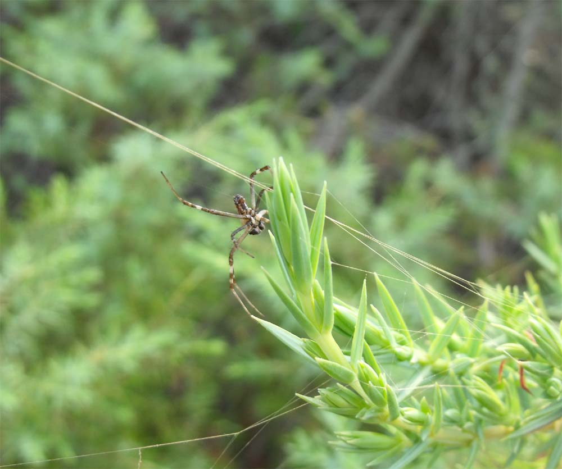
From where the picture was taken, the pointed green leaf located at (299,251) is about 10 cm away.
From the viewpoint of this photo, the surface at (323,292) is 11 cm away.
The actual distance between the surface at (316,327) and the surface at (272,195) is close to 2 cm.
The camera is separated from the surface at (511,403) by 12 cm.
